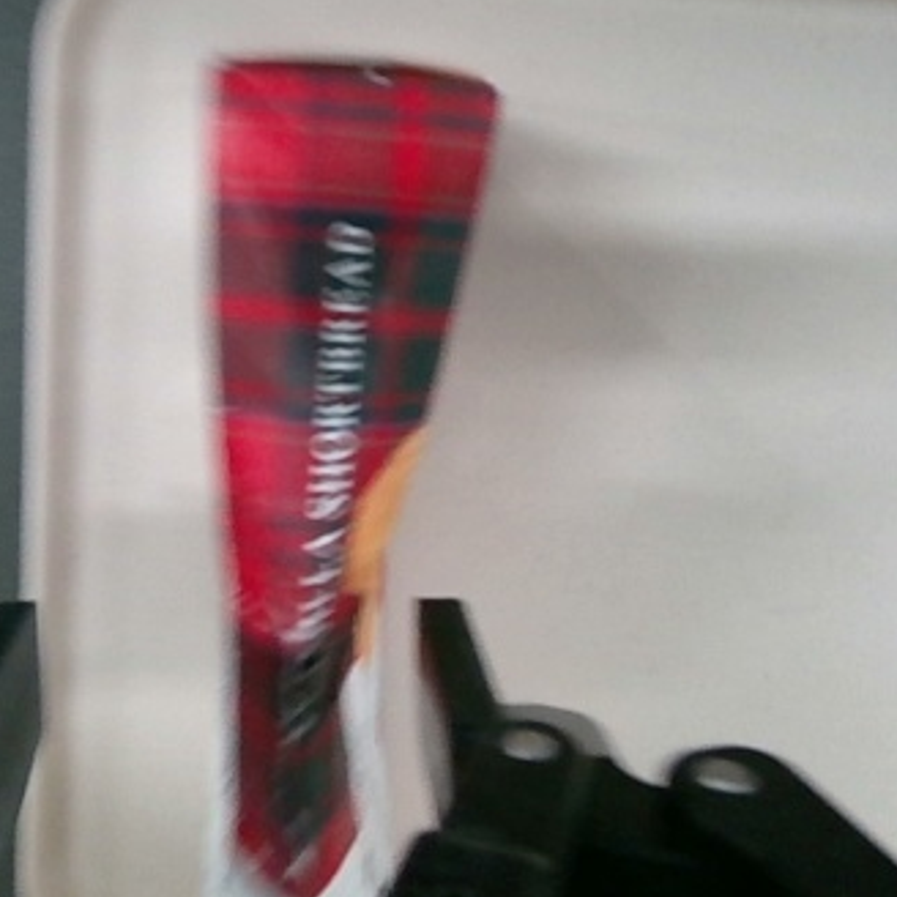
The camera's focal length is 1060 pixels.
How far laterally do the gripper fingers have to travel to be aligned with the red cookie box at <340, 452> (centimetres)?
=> 1.9cm to the right
